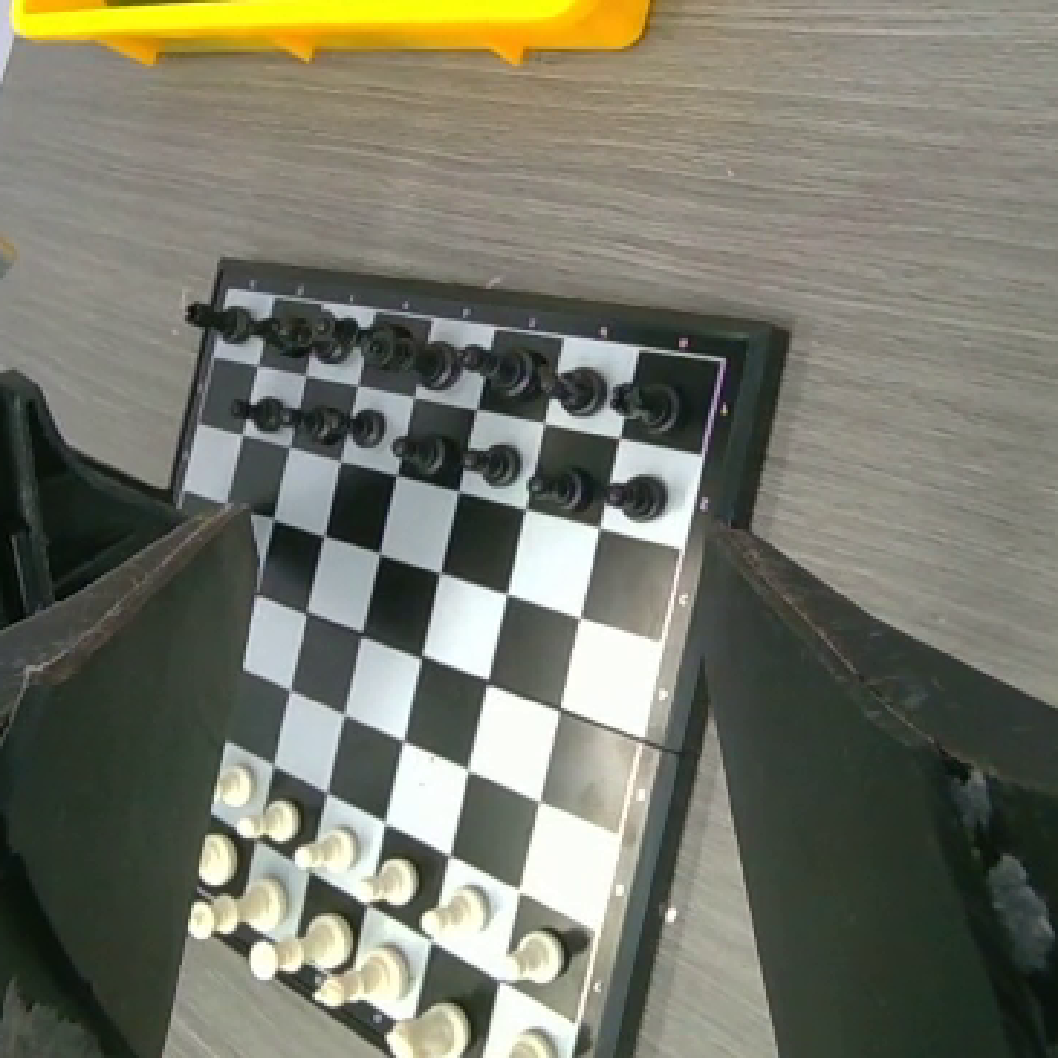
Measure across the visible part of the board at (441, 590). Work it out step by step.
Physical size: about 27.9 cm
Opposite edges: (348, 1023), (505, 294)
Apparent size = sqrt((505 - 348)^2 + (1023 - 294)^2) = 746 px
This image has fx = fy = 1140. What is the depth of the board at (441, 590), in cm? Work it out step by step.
Depth = focal length * physical size / apparent size = 1140 * 27.9 / 746 = 42.6 cm
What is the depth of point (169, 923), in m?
0.115
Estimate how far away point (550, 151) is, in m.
0.445
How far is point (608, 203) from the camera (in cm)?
42.6
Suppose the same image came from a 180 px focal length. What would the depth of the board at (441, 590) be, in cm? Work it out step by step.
Depth = focal length * physical size / apparent size = 180 * 27.9 / 746 = 6.7 cm
